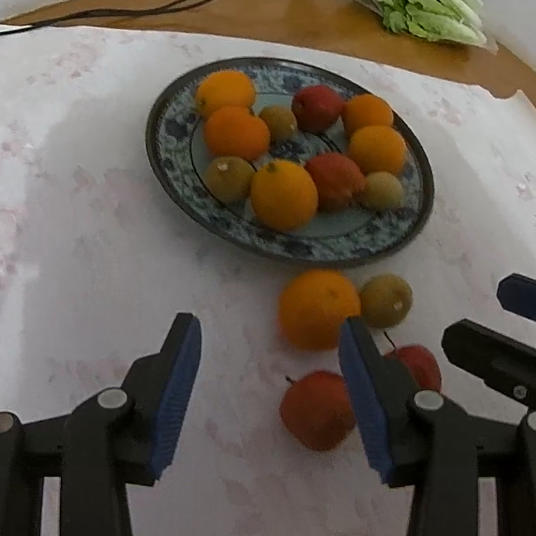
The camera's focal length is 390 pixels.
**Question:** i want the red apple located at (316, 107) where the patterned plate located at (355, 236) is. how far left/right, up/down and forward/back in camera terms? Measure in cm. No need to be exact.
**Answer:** right: 2, down: 8 and back: 3

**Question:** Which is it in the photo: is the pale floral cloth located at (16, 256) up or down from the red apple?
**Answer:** down

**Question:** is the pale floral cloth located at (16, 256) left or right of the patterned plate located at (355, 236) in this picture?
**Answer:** left

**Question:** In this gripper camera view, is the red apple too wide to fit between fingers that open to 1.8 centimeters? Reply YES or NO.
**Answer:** YES.

